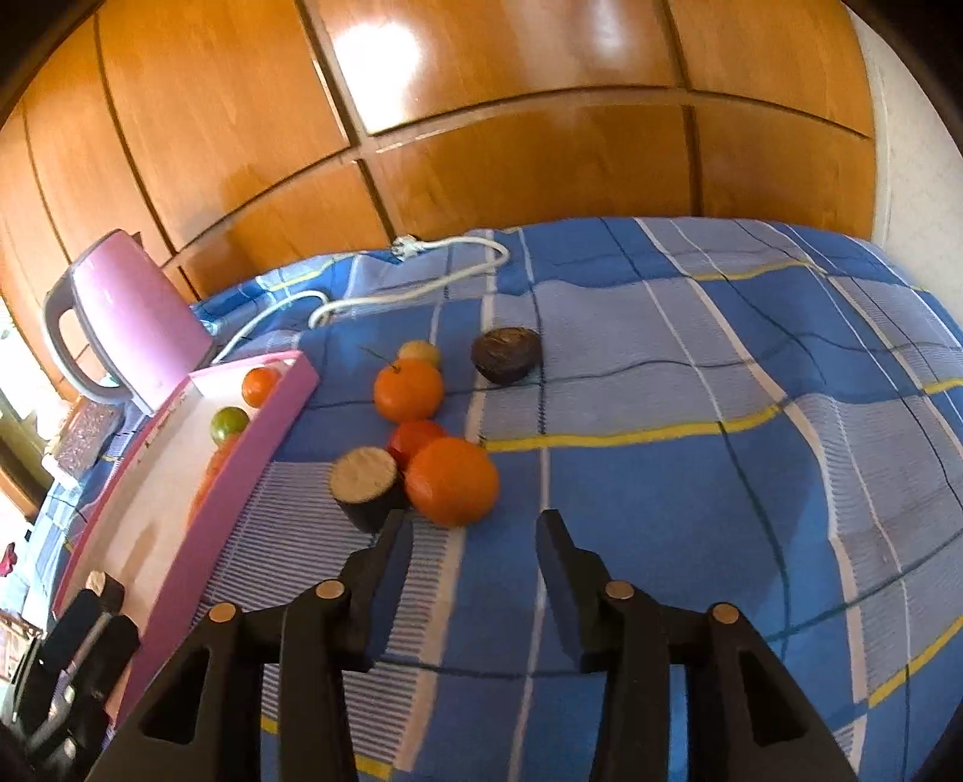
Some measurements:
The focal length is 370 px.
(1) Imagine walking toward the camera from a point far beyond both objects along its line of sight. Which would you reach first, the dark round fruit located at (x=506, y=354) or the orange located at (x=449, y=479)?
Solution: The dark round fruit.
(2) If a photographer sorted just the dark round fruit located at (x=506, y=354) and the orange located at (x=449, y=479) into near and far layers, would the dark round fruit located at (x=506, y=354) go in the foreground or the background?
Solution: The background.
